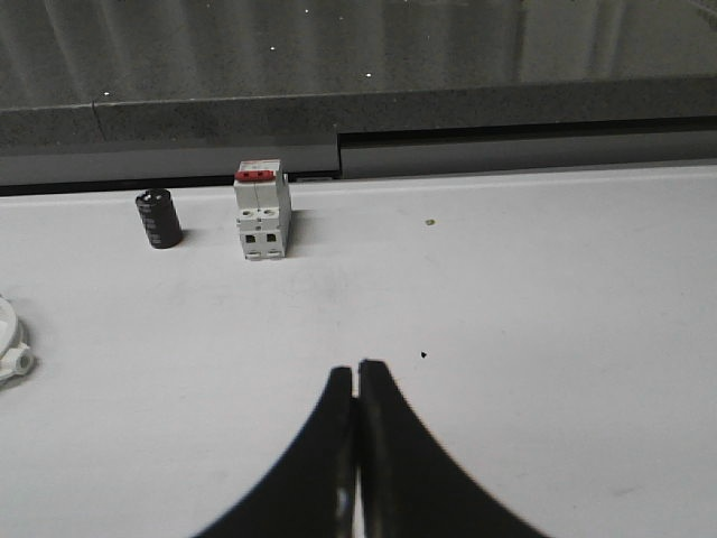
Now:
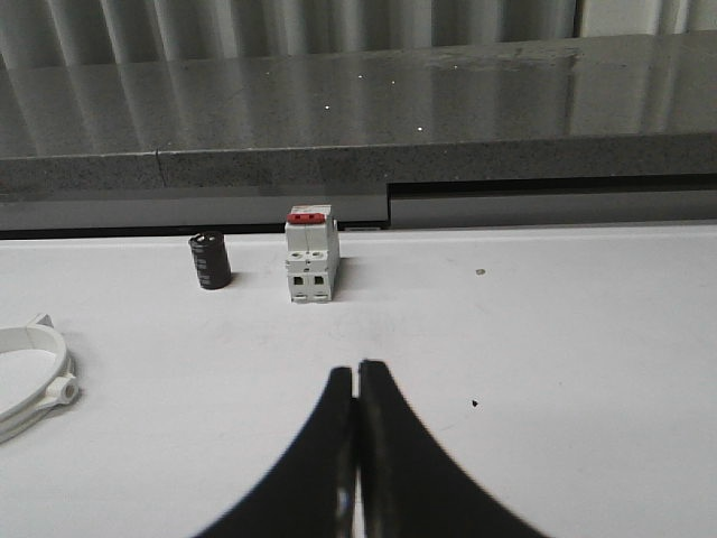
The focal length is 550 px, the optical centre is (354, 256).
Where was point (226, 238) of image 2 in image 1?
[174, 193]
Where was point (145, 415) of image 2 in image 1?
[103, 382]
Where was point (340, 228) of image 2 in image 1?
[290, 179]
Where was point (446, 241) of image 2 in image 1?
[397, 190]
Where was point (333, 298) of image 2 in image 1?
[286, 254]
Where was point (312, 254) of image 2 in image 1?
[263, 212]
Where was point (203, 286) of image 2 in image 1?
[153, 245]
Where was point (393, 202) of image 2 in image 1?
[344, 151]
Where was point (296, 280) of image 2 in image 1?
[248, 238]
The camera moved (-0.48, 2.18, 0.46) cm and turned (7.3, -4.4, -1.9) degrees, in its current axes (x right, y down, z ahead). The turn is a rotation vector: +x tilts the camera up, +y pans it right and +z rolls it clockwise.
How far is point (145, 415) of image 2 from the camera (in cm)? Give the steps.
Same point in image 1: (103, 382)
Lens distortion: small
With the camera's turn undone = (103, 382) rotated by (-7.3, 4.4, 1.9) degrees = (139, 445)
Shift in y = 445 - 415 = 30 px
Pixels from centre = 445 - 256 = 189 px
Depth = (focal length × move down - pixels from centre × move ahead) / shift = (550 × 2.18 - 189 × 0.46) / 30 = (1199 - 86.94) / 30 = 1112.06 / 30 = 37.1 cm
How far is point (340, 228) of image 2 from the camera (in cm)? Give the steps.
Same point in image 1: (290, 179)
Lens distortion: small
With the camera's turn undone = (290, 179) rotated by (-7.3, 4.4, 1.9) degrees = (334, 248)
Shift in y = 248 - 228 = 20 px
Pixels from centre = 248 - 256 = -8 px
Depth = (focal length × move down - pixels from centre × move ahead) / shift = (550 × 2.18 - (-8) × 0.46) / 20 = (1199 - (-3.68)) / 20 = 1202.68 / 20 = 60.1 cm
